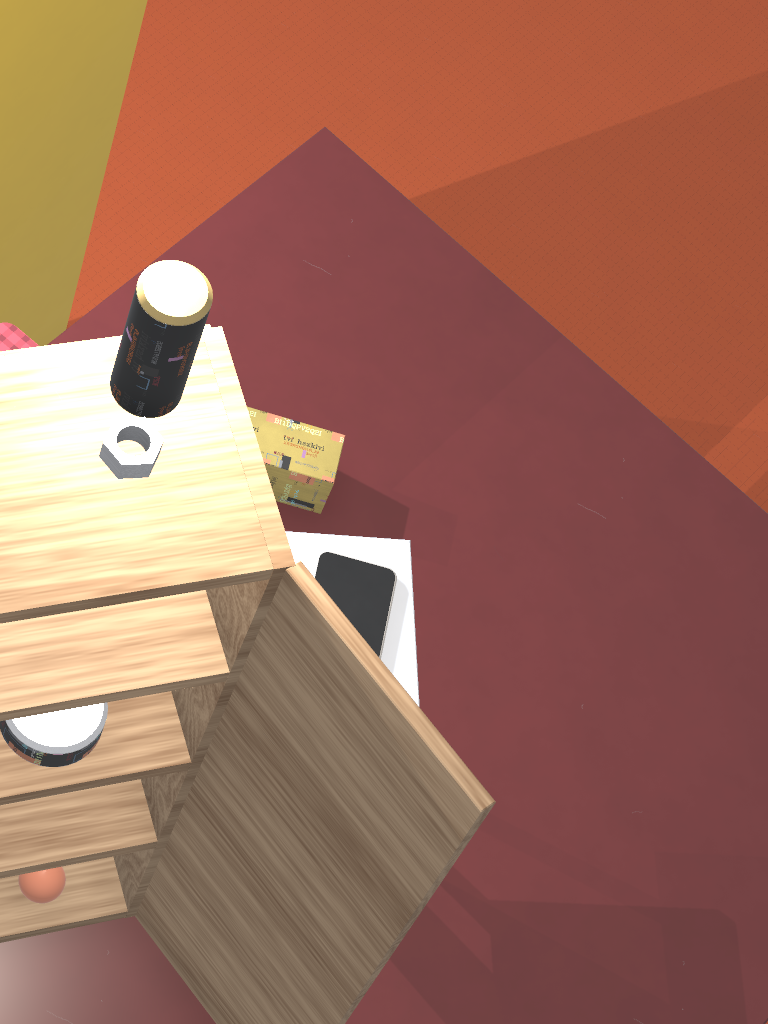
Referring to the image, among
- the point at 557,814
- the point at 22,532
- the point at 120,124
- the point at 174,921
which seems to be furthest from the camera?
the point at 120,124

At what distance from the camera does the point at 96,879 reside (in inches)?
100.72

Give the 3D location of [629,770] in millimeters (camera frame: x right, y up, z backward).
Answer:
(245, -258, -2762)

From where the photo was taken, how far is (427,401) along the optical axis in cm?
291.7

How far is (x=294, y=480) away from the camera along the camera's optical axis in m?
2.775

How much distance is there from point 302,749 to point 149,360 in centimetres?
34.4

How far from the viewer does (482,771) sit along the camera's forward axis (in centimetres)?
272.3

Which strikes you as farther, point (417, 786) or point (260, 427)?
point (260, 427)

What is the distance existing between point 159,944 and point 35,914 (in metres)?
0.117

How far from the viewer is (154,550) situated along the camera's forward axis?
1950 mm

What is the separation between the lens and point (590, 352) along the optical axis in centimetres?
396.8

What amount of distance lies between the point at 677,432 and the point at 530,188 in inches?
17.39

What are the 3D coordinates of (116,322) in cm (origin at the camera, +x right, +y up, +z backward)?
(-27.8, 19.7, -287.5)

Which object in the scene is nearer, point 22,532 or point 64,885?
point 22,532

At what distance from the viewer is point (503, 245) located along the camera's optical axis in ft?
13.200

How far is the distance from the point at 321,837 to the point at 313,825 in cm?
1.1

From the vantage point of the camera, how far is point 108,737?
2251 millimetres

